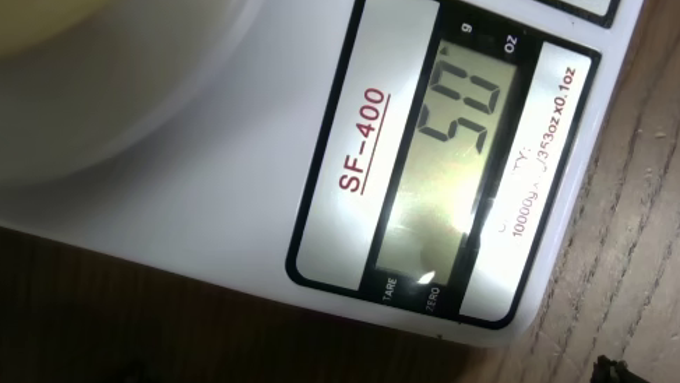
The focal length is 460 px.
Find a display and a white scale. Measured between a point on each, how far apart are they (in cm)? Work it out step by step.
Display: at (467, 95), depth ≈ 10.0 cm
White scale: at (355, 186), depth ≈ 9.9 cm
Offset across the image ≈ 3.2 cm
Depth offset = 10.0 - 9.9 = 0.1 cm
Distance = √(offset across the image² + depth offset²) = √(3.2² + 0.1²) = 3.2 cm
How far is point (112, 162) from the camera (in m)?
0.094
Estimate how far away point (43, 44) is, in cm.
7.8
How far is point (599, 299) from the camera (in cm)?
12.6
